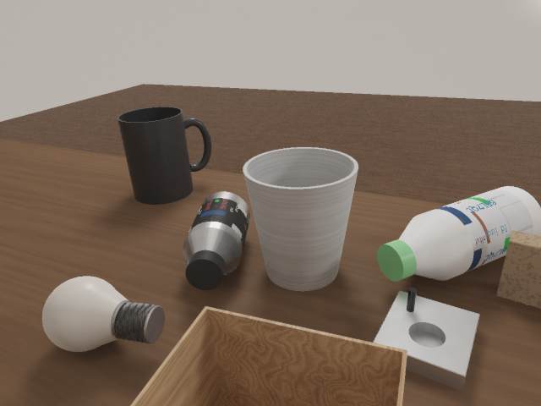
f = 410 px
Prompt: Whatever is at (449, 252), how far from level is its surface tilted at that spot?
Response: ~70 degrees.

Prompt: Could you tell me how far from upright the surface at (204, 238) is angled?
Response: ~58 degrees.

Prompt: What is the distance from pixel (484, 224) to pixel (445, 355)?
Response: ~12.1 cm.

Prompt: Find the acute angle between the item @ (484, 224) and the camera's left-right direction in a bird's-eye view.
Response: ~27 degrees.

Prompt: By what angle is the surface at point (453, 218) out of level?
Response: ~16 degrees.

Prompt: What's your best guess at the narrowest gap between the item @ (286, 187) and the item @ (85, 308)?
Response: ~9.4 cm.

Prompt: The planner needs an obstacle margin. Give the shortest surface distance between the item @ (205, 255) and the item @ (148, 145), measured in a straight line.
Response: ~10.1 cm.

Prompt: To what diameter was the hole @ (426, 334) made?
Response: ~2.3 cm.

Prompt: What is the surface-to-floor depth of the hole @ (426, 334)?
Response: ~0.8 cm.

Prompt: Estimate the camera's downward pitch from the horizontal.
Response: ~26 degrees.

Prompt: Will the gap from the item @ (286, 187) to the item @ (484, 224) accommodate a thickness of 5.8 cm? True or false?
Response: False.

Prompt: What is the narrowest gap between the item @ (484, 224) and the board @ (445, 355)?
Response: ~0.7 cm.

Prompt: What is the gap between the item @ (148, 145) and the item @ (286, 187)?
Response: ~16.7 cm.

